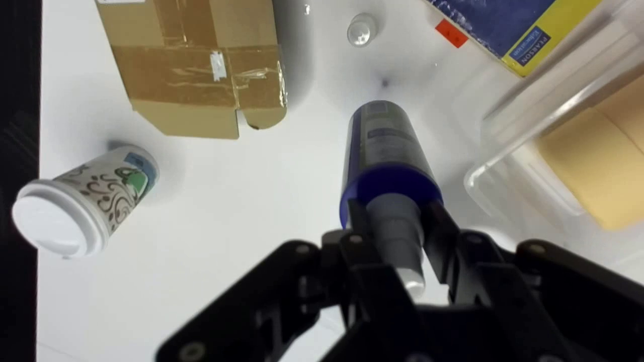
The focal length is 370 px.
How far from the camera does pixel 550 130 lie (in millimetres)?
333

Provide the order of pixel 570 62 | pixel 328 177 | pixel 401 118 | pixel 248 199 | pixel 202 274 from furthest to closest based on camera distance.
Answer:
1. pixel 202 274
2. pixel 248 199
3. pixel 328 177
4. pixel 570 62
5. pixel 401 118

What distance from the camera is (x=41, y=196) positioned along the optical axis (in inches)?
12.61

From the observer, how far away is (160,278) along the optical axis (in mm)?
560

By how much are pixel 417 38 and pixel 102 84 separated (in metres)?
0.328

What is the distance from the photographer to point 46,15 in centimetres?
36.7

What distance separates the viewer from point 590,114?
288mm

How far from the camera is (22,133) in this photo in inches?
58.74

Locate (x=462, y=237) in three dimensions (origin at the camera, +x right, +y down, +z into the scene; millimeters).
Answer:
(47, 19, 128)

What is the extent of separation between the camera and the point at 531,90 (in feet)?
1.048

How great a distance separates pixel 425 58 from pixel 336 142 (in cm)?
12.0

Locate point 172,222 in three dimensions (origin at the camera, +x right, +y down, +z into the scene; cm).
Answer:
(-20.3, 5.5, 49.2)

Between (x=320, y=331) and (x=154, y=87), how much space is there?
414 millimetres

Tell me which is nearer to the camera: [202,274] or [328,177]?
[328,177]

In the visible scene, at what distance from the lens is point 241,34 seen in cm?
28.5

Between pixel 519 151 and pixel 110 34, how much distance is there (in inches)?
15.01

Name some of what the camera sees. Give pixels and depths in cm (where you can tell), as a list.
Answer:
- small clear cap (361, 30)
- blue bottle (390, 143): 19.9 cm

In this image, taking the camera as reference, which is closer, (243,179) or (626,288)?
(626,288)
